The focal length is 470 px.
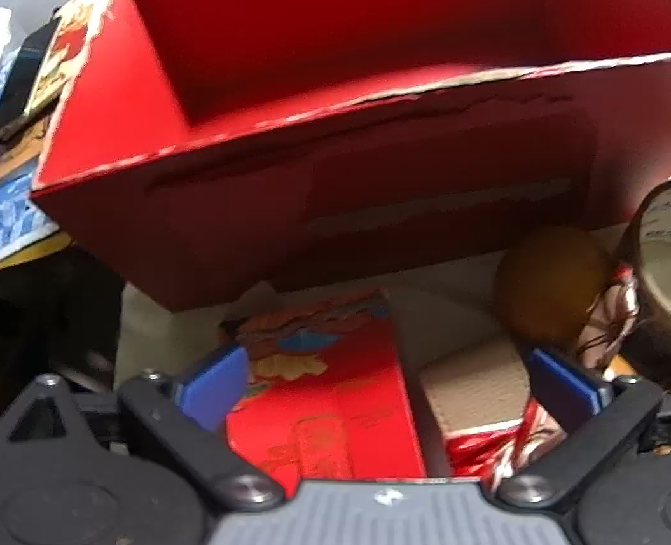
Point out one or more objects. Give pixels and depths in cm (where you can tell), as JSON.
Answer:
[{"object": "large empty red cardboard box", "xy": [378, 81]}, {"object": "flat red decorated packet", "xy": [321, 397], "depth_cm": 20.0}, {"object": "small beige box", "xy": [473, 385], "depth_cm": 19.8}]

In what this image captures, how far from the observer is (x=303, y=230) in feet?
0.679

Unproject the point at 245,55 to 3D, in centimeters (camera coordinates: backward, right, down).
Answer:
(-32.8, -7.2, -16.3)

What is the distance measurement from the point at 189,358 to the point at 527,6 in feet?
1.119

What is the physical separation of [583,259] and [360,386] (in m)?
0.110

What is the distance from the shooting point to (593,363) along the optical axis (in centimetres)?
16.8

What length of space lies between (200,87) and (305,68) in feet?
0.285

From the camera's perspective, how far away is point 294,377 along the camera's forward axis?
8.16 inches

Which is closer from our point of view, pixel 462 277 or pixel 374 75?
pixel 462 277

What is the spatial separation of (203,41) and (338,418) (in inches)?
10.89

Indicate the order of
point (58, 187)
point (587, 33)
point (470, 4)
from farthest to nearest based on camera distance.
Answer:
point (470, 4) → point (587, 33) → point (58, 187)

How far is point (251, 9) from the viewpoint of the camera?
0.958 ft

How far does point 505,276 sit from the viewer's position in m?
0.202

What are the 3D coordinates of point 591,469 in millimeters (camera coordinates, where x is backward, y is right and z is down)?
(-62, 39, 32)

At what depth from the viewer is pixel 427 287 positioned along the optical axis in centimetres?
25.2

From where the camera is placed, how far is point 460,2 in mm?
296

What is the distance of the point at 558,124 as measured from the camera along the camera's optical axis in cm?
15.5

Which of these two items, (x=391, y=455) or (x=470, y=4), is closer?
(x=391, y=455)
